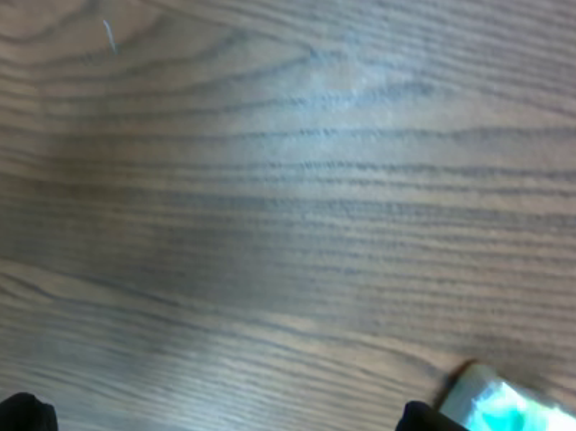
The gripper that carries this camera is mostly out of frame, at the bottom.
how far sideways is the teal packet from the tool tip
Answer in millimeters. right: 135 millimeters
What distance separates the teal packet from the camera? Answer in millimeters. about 216 millimeters
